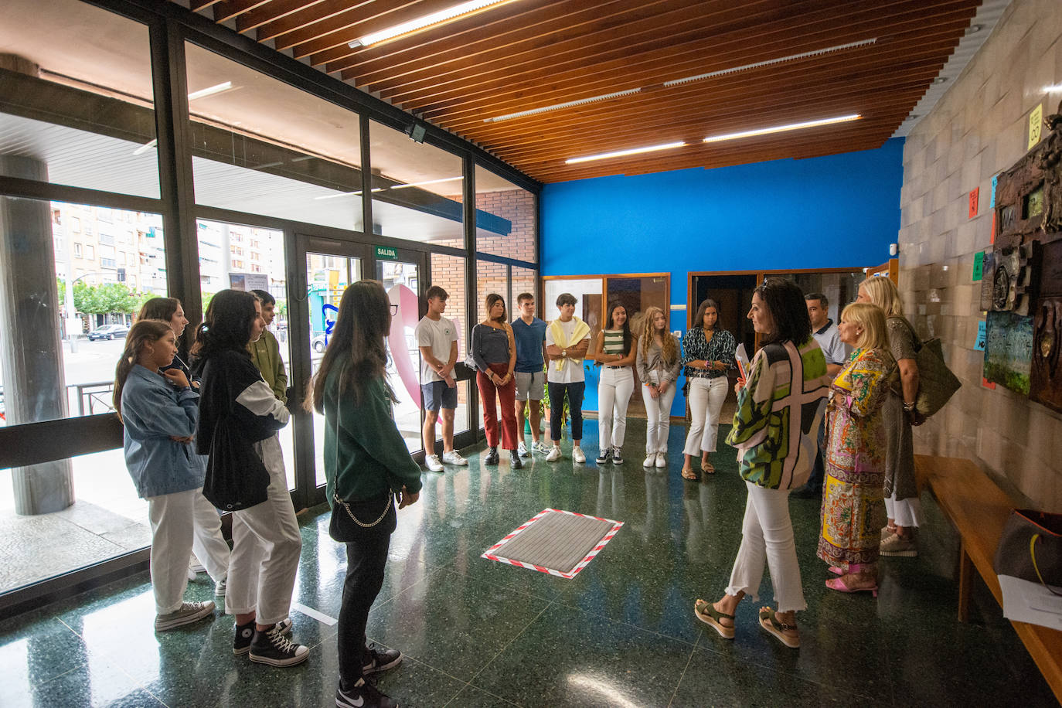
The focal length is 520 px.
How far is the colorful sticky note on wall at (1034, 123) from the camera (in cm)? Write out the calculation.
Opposite edges: (1035, 106), (1033, 146)
Real size: about 21.4 cm
Size in pixels = sqrt((1035 - 1033)^2 + (146 - 106)^2) = 40 px
Distance from the camera = focal length * real size / size in pixels = 520 * 21.4 / 40 = 278.2 cm
